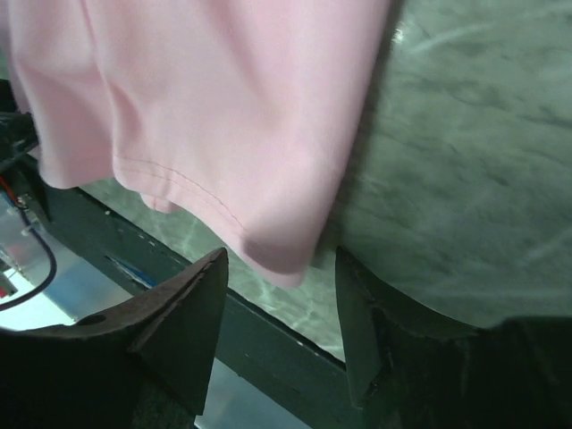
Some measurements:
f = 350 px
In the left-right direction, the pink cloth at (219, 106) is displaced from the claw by 2.3cm to the left.
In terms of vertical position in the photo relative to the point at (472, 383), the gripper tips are further up.
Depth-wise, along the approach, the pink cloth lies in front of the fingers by 3.3cm.
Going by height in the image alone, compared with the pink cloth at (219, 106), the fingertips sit lower.
